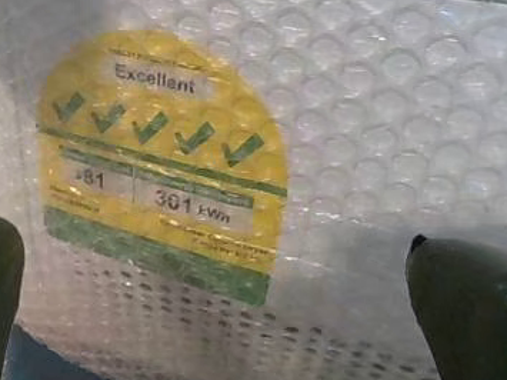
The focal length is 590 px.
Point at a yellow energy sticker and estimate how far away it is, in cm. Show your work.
Pixel: (162, 169)
Opposite edges: (38, 108), (286, 195)
Size in pixels = √((286 − 38)² + (195 − 108)²) = 263 px
True size ≈ 8.3 cm
Depth = focal length × true size ÷ size in pixels = 590 × 8.3 ÷ 263 = 18.6 cm
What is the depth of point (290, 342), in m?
0.20
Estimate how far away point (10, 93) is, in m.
0.19
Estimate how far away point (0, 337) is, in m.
0.09
